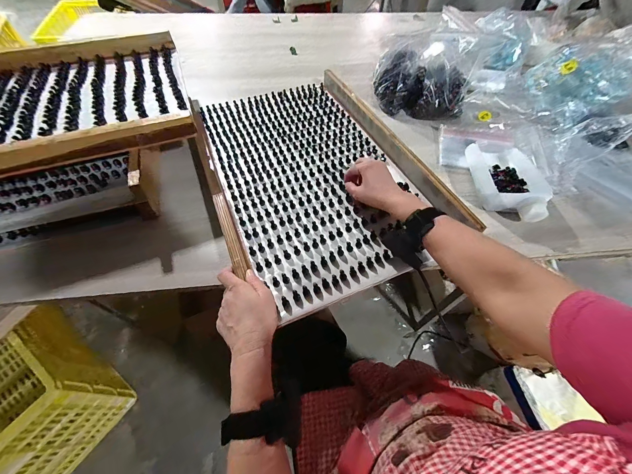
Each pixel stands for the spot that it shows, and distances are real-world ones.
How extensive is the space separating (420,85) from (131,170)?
0.661 meters

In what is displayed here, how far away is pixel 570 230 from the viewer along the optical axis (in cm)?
49.0

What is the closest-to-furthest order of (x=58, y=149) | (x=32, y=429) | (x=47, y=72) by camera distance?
1. (x=58, y=149)
2. (x=47, y=72)
3. (x=32, y=429)

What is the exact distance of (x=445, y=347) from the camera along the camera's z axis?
1022mm

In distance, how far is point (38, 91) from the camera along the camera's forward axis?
538 mm

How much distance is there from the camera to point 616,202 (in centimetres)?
52.1

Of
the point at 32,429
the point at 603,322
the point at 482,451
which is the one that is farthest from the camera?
the point at 32,429

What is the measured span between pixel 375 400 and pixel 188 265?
0.404m

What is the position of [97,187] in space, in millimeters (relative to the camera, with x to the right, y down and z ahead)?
(-379, -85, 465)

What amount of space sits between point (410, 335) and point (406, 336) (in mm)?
16

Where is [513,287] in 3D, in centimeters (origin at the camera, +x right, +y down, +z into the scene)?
(21.0, 5.4, 28.5)

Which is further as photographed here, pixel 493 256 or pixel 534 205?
pixel 534 205

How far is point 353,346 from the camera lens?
3.462 feet

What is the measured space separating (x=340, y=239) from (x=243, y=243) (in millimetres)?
170

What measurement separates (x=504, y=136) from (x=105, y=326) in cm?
145.6

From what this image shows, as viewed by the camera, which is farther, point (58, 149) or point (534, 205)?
point (534, 205)

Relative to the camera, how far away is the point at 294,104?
2.265 feet

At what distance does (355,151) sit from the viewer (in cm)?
59.6

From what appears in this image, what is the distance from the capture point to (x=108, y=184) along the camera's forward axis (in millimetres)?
470

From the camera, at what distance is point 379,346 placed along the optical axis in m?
1.062

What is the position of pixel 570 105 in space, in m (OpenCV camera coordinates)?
(0.596, -0.309, 0.629)

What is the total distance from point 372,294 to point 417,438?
2.719 ft

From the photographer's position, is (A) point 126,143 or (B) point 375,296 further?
(B) point 375,296
